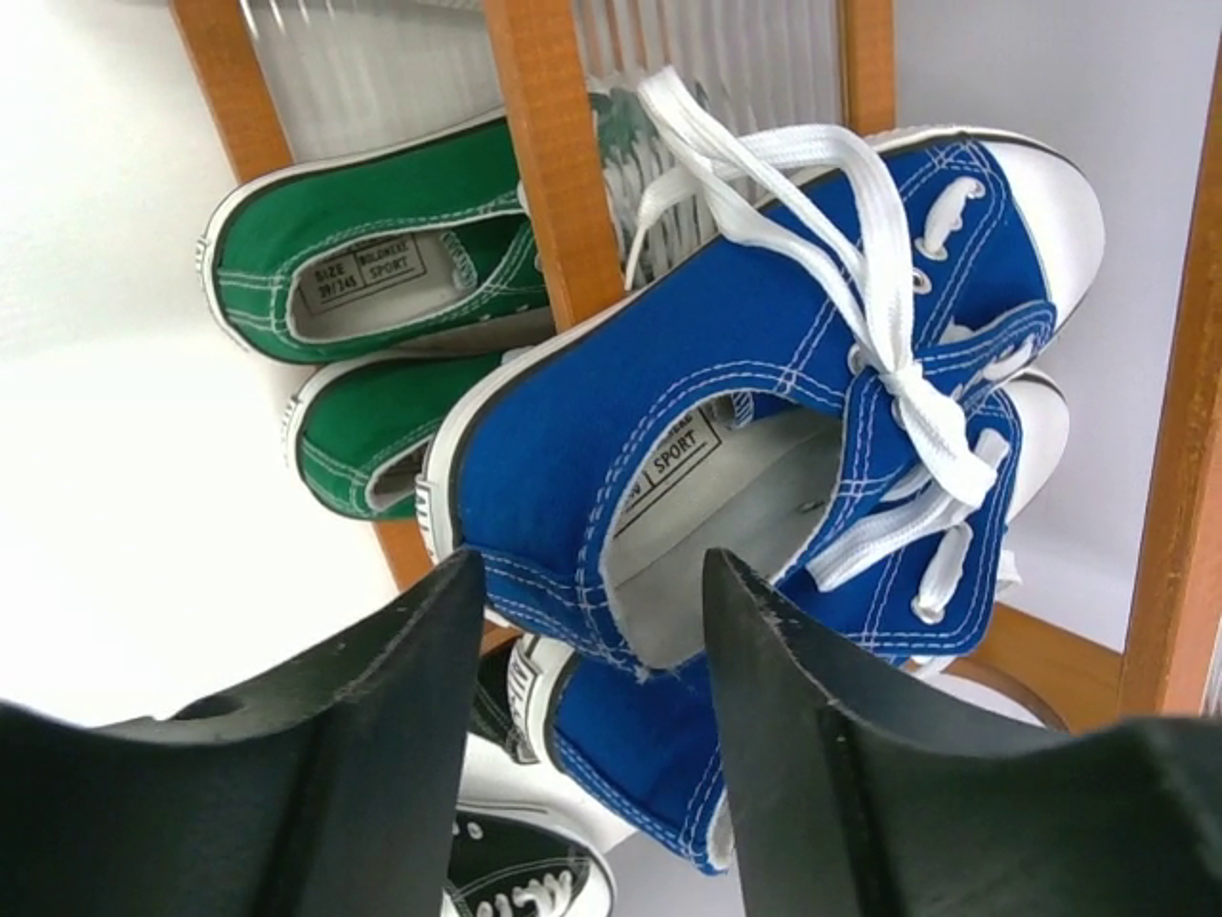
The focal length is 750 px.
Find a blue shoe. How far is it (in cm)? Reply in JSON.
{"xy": [600, 459], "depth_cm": 14.6}
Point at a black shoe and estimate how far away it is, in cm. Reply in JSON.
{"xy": [516, 868], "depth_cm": 40.1}
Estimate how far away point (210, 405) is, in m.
0.297
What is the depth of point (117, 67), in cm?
25.1
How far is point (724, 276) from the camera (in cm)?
18.0
